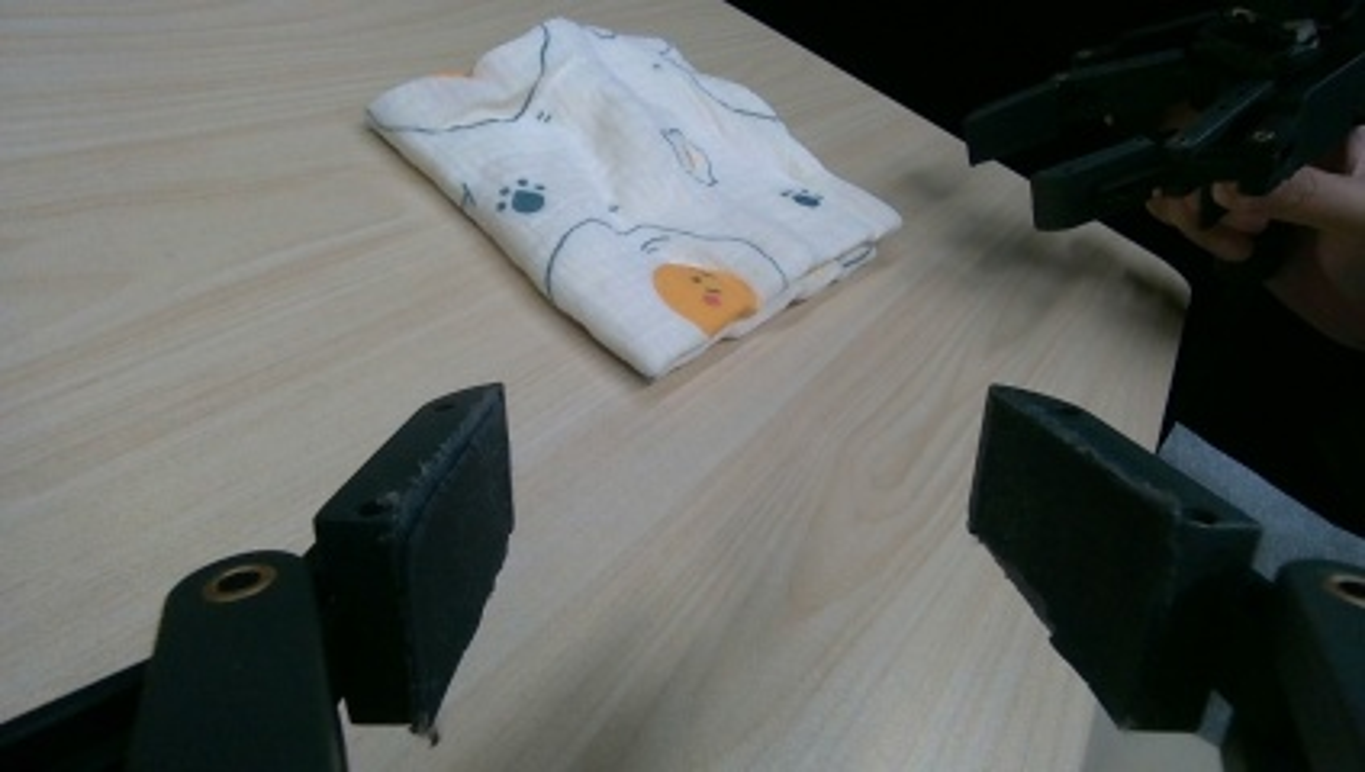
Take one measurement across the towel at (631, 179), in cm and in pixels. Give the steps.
Physical size ≈ 13.8 cm
Edges: (484, 55), (782, 307)
Size in the image = √((782 − 484)² + (307 − 55)²) = 390 px
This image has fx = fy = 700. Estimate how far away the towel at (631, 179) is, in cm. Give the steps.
Depth = focal length × physical size ÷ size in the image = 700 × 13.8 ÷ 390 = 24.8 cm
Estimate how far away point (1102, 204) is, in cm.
24.8
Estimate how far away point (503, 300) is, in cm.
19.8
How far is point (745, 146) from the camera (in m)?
0.28
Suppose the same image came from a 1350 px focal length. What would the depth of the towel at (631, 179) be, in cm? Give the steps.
Depth = focal length × physical size ÷ size in the image = 1350 × 13.8 ÷ 390 = 47.8 cm
